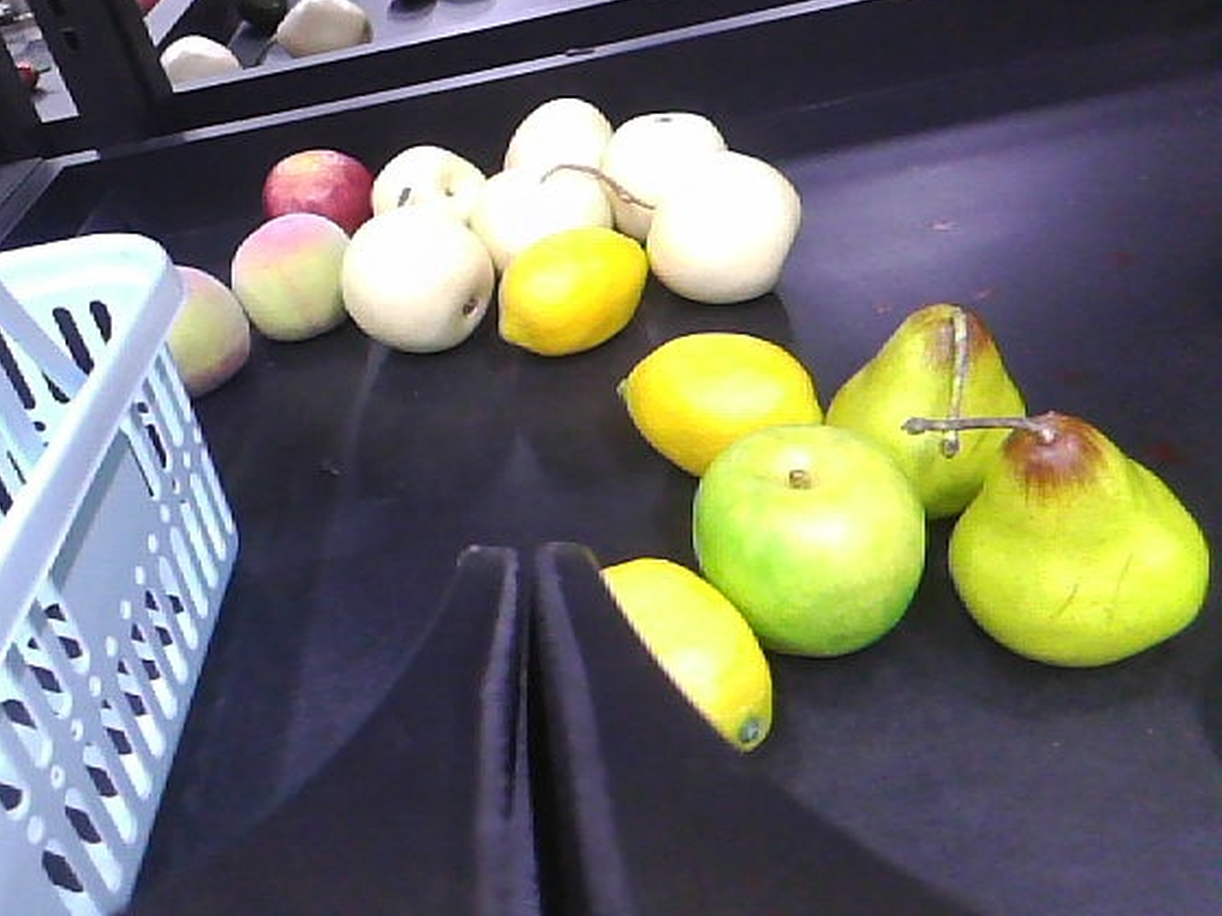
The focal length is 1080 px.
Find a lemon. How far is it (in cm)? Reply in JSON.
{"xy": [696, 641], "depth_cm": 35.1}
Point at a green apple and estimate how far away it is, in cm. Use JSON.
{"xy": [812, 536], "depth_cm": 35.8}
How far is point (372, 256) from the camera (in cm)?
58.8
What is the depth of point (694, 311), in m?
0.600
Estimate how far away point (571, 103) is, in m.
0.699
